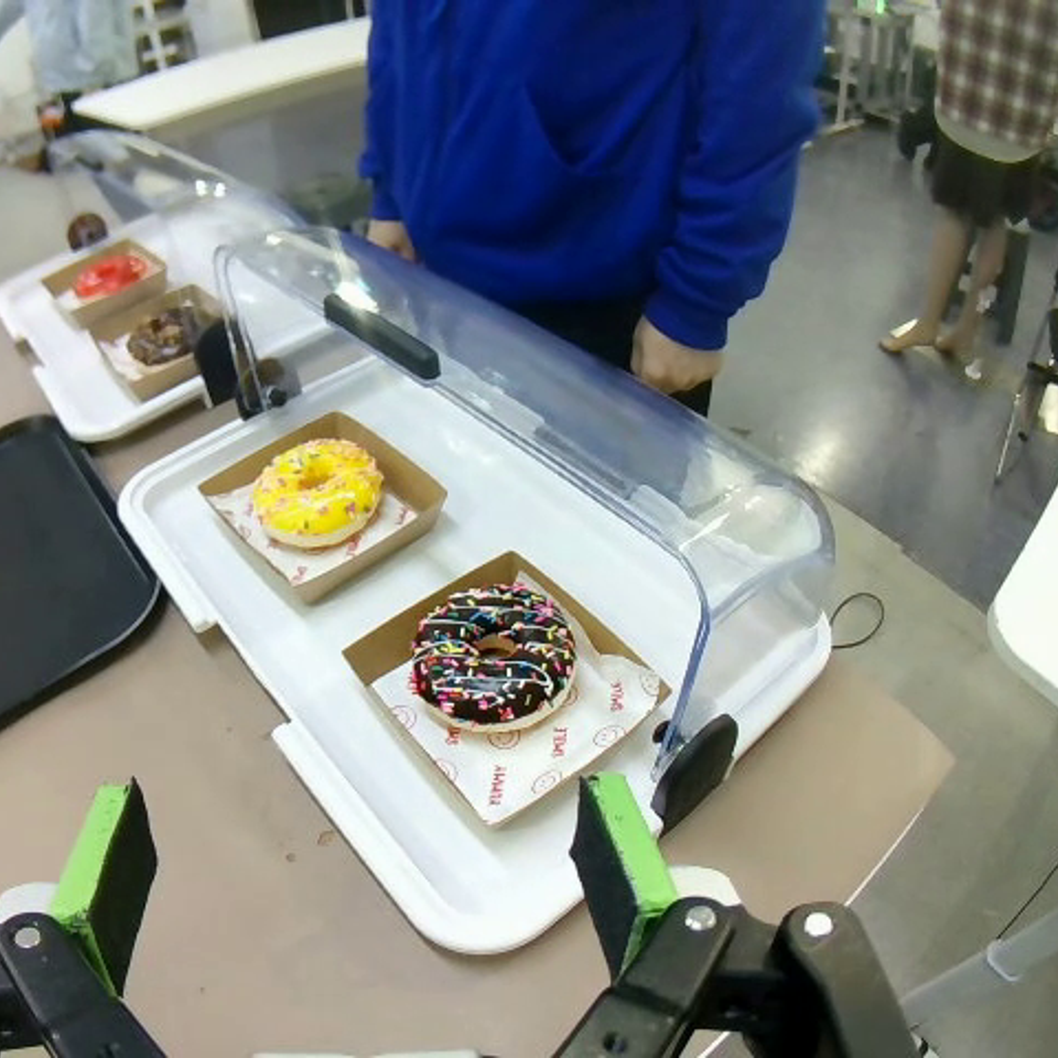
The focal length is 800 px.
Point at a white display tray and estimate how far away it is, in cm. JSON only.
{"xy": [479, 887], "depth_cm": 38.4}
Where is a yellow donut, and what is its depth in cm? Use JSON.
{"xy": [320, 490], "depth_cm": 55.5}
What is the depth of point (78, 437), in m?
0.66
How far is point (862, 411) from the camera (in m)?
1.85
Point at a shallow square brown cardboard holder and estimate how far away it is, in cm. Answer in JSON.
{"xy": [408, 483], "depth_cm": 56.3}
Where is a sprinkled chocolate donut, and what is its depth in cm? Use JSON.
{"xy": [492, 651], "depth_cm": 44.1}
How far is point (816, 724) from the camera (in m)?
0.42
